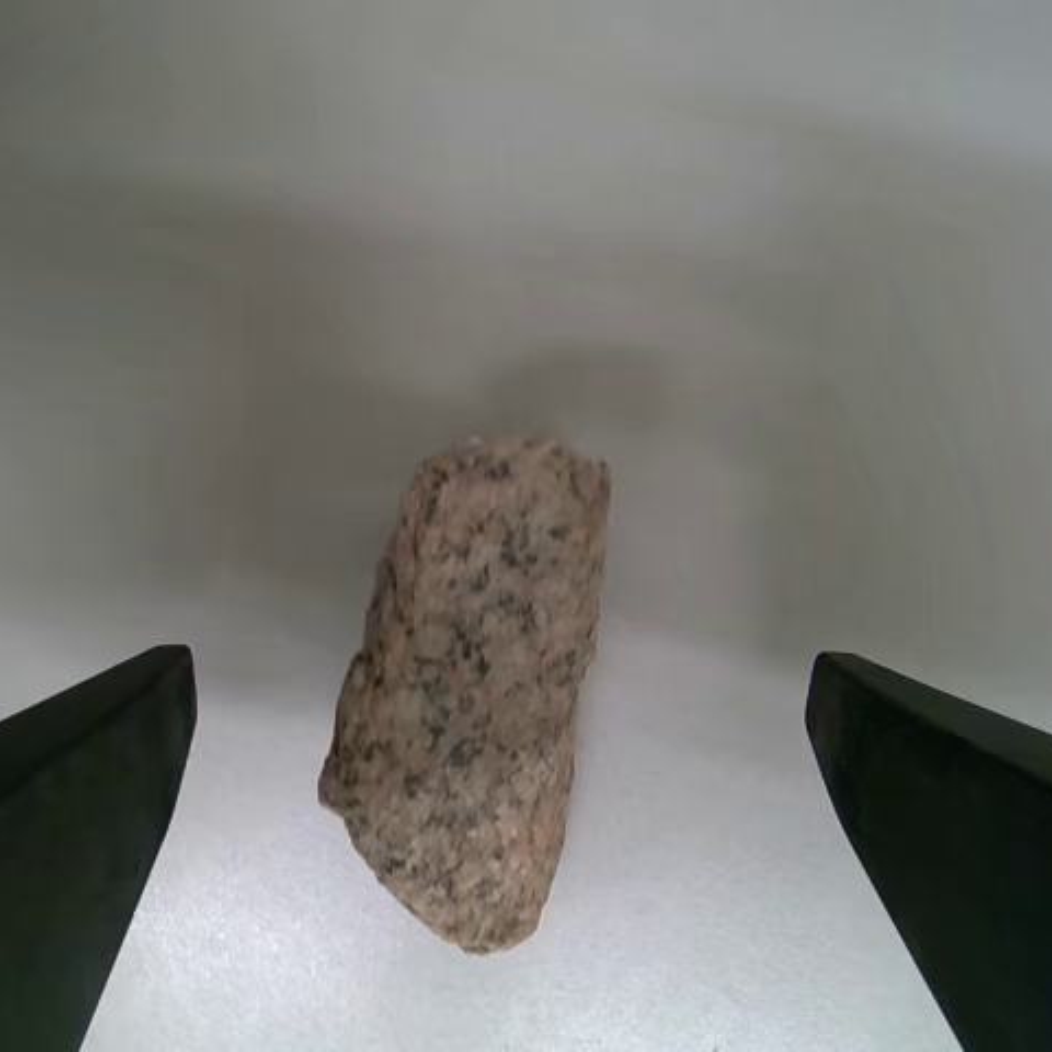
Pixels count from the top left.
how big is the rock lengthwise
(in mm) Number only.

61

How far away from the viewer does the rock sit? (in mm) Number only.

101

